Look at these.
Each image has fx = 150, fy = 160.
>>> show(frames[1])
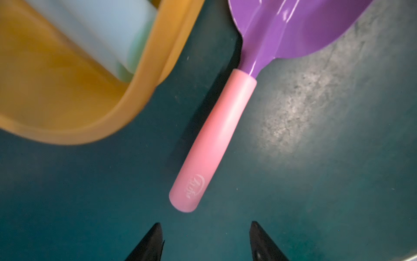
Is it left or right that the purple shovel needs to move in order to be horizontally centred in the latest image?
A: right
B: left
B: left
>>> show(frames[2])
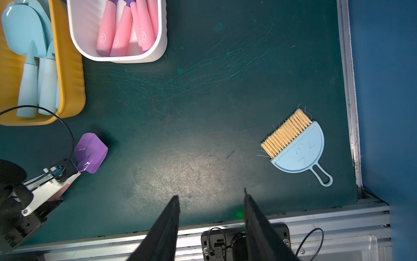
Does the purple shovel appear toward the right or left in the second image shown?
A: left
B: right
A: left
